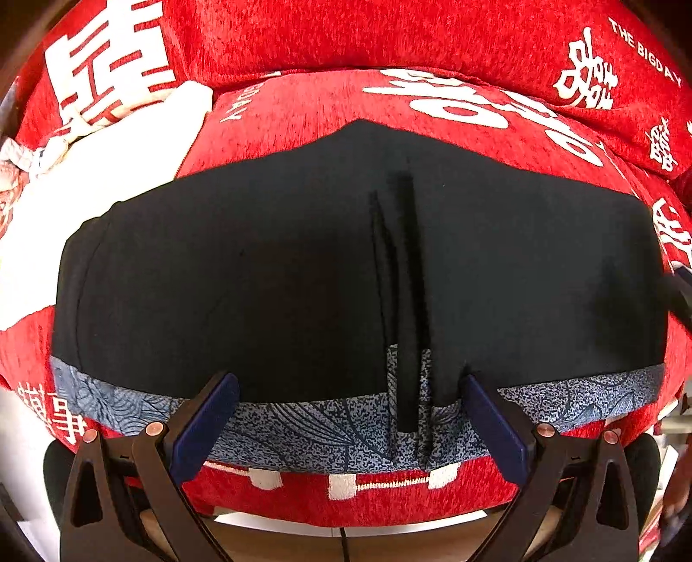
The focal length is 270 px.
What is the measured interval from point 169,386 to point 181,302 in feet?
0.150

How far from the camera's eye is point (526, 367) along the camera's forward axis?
11.3 centimetres

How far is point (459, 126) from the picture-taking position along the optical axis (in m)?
0.210

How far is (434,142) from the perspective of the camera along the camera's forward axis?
5.94 inches

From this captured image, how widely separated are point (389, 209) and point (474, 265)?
5.3 cm

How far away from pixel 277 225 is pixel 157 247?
0.269 ft

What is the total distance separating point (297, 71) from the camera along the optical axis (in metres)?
0.290

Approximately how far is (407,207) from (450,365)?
3.32 inches

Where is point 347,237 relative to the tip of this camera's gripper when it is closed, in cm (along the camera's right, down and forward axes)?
(0.0, -6.4, 0.3)

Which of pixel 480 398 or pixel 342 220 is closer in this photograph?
pixel 480 398

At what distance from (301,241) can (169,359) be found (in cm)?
9.5

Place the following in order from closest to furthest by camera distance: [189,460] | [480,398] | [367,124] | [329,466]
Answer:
1. [189,460]
2. [480,398]
3. [329,466]
4. [367,124]

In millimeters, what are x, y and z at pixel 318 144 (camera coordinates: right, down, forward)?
(-19, -100, 157)

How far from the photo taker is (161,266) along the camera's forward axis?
13.1 centimetres

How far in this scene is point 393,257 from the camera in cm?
12.9

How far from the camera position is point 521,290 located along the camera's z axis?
12.4 centimetres

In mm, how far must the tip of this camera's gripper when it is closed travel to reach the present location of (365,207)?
83

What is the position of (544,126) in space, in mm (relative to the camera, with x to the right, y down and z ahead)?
(275, -236, 240)

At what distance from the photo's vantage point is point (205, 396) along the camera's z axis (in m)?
0.084

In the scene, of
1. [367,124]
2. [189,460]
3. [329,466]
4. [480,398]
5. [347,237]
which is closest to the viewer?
[189,460]

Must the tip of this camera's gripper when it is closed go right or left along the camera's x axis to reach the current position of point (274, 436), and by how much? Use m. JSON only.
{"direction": "left", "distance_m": 0.034}

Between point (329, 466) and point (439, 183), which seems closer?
point (329, 466)

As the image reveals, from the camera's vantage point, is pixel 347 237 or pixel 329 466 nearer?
pixel 329 466

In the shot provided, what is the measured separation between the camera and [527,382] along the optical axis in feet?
0.362

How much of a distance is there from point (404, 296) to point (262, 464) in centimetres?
11.0

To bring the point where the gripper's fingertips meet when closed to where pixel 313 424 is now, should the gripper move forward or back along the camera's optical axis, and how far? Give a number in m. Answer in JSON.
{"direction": "back", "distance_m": 0.021}

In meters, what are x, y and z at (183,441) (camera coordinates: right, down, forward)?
(-0.050, 0.044, 0.061)
